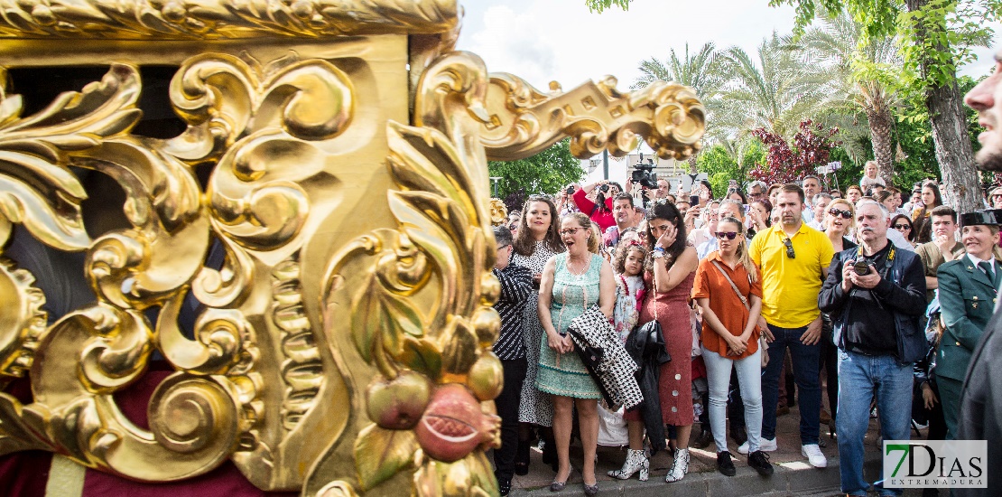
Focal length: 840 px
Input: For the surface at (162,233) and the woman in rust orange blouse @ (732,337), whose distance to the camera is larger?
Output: the woman in rust orange blouse @ (732,337)
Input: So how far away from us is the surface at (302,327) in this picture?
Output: about 181 centimeters
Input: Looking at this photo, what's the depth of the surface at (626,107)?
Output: about 192 centimeters
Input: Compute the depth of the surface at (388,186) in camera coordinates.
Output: about 183 centimeters
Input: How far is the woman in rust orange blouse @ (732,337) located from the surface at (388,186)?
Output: about 344 centimeters
